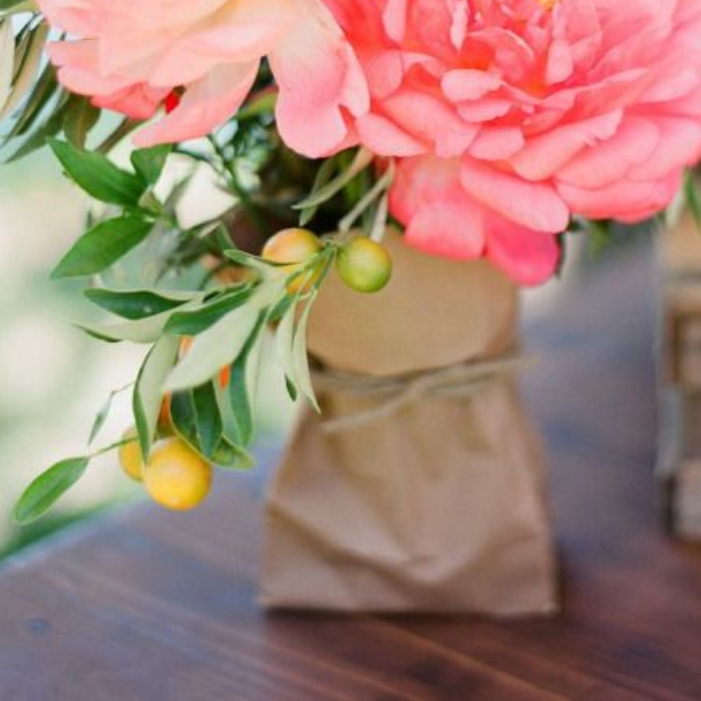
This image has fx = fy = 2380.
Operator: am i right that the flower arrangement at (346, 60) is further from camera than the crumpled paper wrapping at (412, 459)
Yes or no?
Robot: no
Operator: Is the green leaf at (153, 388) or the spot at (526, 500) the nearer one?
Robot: green leaf at (153, 388)
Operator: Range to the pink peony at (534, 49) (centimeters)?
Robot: 81.6
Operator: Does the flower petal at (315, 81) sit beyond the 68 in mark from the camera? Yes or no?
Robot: no
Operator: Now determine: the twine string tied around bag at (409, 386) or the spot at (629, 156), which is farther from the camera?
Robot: twine string tied around bag at (409, 386)
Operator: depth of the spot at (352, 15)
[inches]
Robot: 33.0
